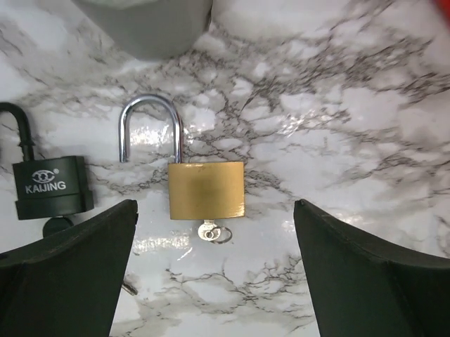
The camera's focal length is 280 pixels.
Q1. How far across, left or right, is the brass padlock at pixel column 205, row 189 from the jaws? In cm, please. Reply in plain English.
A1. That's 1.2 centimeters left.

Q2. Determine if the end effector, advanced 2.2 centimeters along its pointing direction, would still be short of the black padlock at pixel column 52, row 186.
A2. yes

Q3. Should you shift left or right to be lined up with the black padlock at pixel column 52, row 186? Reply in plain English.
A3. My answer: left.

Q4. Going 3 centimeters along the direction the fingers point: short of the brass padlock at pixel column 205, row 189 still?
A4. yes

